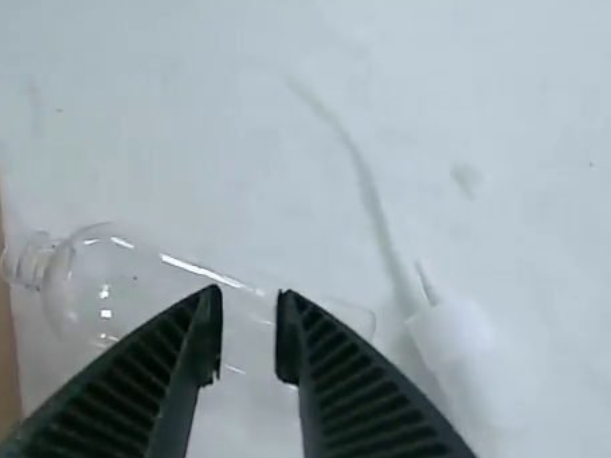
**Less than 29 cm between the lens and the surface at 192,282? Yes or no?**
yes

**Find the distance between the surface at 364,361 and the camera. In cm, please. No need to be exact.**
~11 cm

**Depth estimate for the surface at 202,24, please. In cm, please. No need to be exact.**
~25 cm

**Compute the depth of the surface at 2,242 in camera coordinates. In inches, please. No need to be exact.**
~8 in

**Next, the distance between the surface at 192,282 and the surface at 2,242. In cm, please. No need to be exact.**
~7 cm

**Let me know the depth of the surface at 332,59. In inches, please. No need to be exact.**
~10 in

